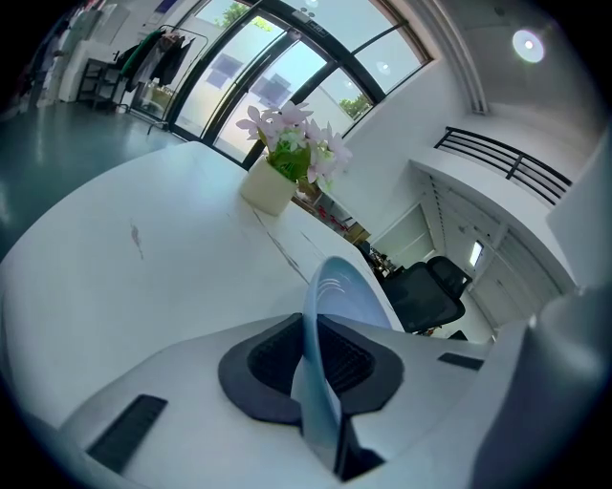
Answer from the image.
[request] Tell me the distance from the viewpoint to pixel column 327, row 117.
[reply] 74.9 in.
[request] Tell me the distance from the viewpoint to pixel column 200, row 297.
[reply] 3.9 in.
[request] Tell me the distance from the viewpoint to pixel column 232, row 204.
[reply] 8.4 in.
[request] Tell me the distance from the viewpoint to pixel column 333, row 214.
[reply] 92.5 in.
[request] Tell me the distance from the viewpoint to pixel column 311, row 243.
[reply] 12.9 in.
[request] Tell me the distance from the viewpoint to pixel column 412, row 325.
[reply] 25.4 in.
